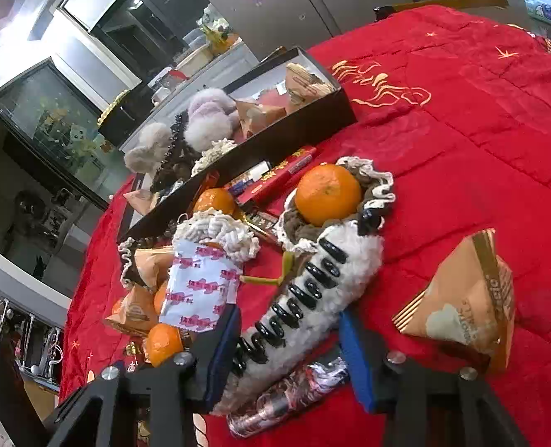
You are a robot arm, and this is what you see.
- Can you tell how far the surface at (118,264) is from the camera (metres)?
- Somewhere near 0.343m.
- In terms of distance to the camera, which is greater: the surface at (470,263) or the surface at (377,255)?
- The surface at (377,255) is deeper.
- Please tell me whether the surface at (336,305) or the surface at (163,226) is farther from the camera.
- I'd go with the surface at (163,226).
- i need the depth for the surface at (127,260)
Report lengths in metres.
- About 0.214m from the camera.
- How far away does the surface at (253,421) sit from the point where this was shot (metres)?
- 0.097m from the camera.
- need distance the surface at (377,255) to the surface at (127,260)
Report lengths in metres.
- Somewhere around 0.217m.
